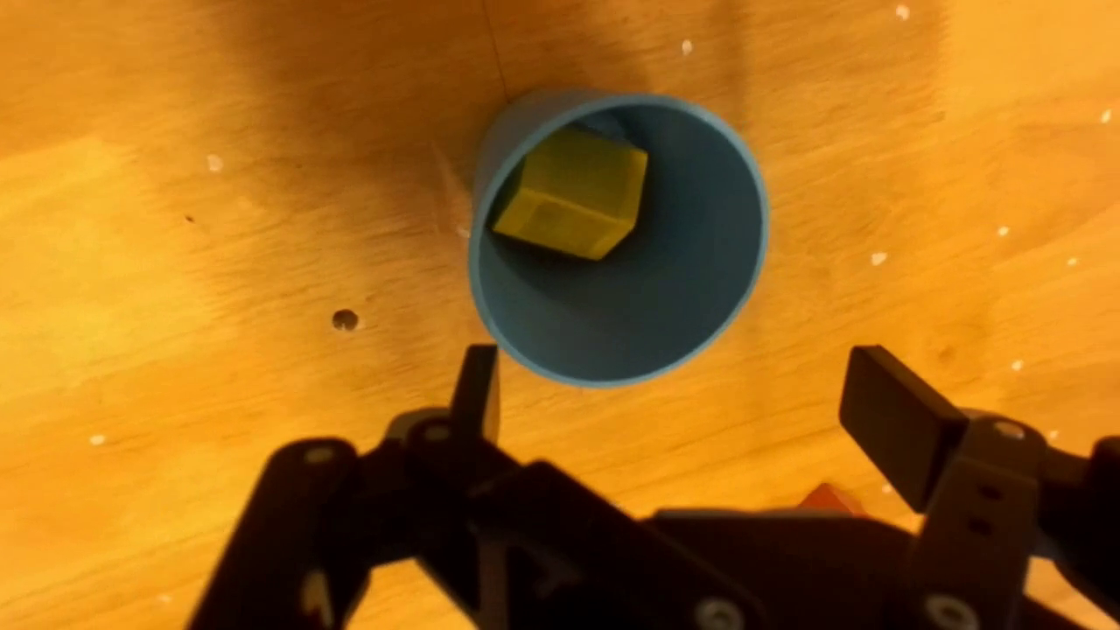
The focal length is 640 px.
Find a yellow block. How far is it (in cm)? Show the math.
Position in the image: (574, 192)
Endpoints: (556, 250), (591, 132)
Apparent span = sqrt((591 - 556)^2 + (250 - 132)^2) = 123 px
Actual span: about 3.8 cm
Depth = focal length * actual span / apparent span = 640 * 3.8 / 123 = 19.8 cm
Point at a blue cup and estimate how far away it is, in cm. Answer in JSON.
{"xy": [708, 272], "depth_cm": 18.6}
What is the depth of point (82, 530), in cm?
25.7
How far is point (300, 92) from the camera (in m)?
0.206
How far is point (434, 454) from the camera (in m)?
0.108
